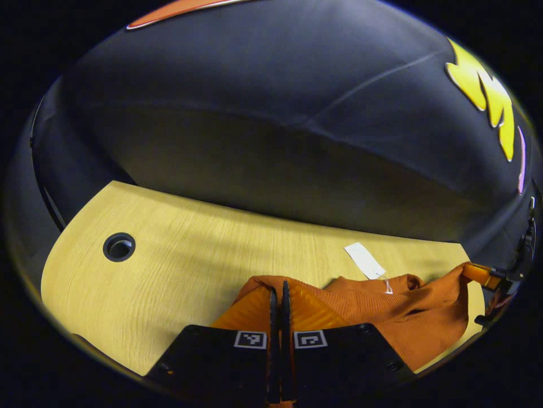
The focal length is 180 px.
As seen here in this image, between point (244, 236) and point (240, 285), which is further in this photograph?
point (244, 236)

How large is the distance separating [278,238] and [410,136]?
0.251 meters

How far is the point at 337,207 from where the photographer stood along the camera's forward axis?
0.864 feet

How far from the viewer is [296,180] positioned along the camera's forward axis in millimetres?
225

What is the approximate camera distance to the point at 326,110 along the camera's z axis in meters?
0.149

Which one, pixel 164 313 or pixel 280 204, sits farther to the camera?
pixel 280 204

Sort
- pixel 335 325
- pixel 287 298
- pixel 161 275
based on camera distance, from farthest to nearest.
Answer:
pixel 161 275 → pixel 287 298 → pixel 335 325

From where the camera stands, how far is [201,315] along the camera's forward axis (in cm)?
15.6

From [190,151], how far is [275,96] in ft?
0.407

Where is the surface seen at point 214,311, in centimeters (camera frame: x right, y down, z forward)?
(-6.8, 13.8, 16.6)

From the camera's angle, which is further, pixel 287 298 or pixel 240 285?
pixel 240 285

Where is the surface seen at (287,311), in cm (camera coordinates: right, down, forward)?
(0.8, 7.2, 8.9)

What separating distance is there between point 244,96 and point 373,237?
0.348 m

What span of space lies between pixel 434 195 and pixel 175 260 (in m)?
0.418

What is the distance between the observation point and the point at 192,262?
0.696 ft

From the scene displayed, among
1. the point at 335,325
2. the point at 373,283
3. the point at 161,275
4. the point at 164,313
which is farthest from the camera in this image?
the point at 373,283

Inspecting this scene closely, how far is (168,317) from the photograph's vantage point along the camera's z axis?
14.0 centimetres

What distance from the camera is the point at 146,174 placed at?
0.244 meters

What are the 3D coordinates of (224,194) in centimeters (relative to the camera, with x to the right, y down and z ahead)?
(-7.0, -1.6, 26.5)

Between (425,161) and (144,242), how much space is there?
0.415 meters

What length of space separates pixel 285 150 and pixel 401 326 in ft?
1.023

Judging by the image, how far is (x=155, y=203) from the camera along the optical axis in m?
0.272

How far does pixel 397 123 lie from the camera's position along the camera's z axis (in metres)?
0.146
